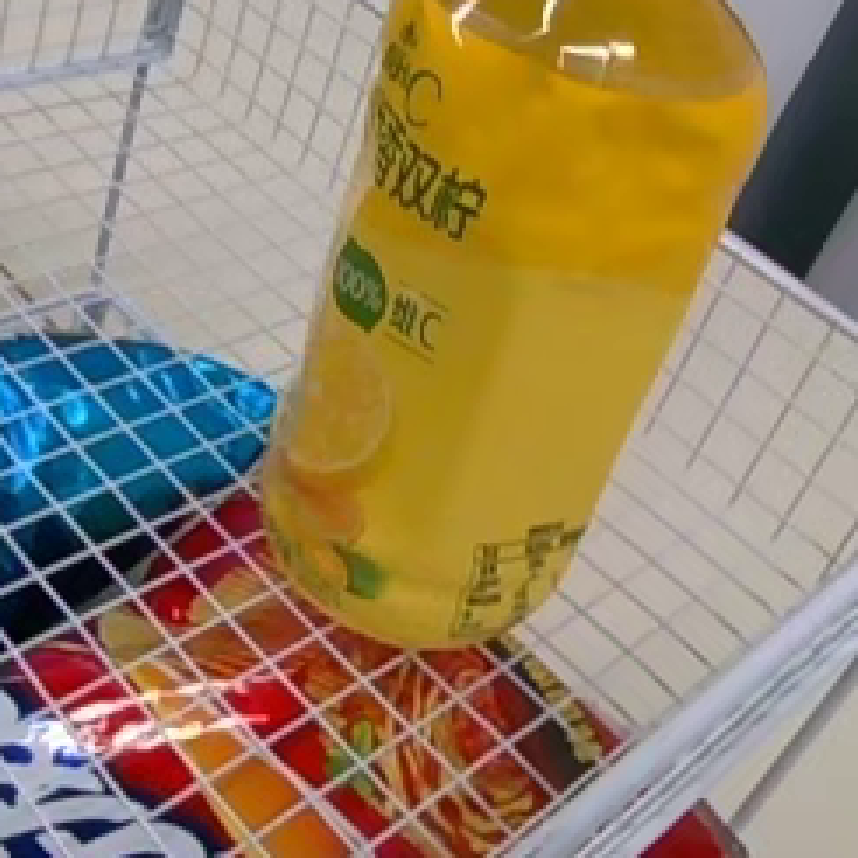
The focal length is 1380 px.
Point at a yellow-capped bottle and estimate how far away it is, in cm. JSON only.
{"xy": [565, 113], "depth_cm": 21.2}
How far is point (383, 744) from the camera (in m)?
0.307
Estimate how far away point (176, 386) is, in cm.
39.4
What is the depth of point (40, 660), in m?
0.307
